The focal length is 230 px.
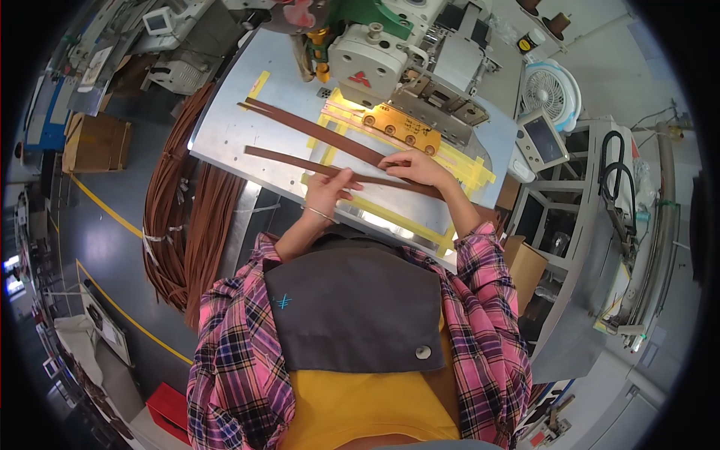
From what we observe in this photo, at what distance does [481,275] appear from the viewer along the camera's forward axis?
34.9 cm

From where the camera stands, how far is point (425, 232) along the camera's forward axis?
1.755ft

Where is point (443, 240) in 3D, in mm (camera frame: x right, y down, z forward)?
(213, 29, 539)

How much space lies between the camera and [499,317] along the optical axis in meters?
0.256

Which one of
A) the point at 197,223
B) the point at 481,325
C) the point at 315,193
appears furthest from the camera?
the point at 197,223

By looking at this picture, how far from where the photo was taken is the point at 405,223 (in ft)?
1.740

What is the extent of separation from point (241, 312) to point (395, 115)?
47.4cm

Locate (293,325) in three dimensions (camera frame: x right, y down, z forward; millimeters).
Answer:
(-65, 100, 218)

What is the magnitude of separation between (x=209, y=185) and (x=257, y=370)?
0.718 meters

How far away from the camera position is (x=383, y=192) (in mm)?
518

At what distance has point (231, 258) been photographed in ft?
2.570

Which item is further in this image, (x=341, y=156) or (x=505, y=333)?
(x=341, y=156)

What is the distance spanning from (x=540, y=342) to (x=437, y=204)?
92.3 centimetres

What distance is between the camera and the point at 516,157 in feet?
2.129

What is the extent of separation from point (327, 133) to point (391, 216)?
0.790 feet

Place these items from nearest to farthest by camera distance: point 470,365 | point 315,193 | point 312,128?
point 470,365
point 315,193
point 312,128

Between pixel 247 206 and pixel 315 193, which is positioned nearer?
pixel 315 193

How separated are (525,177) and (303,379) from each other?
88.6 centimetres

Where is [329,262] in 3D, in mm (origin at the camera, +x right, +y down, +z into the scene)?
(-34, 43, 288)

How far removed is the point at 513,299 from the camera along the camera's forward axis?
12.12 inches

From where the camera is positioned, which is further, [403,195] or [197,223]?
[197,223]

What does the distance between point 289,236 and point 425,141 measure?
35.7 cm

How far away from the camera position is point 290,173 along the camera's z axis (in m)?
0.499
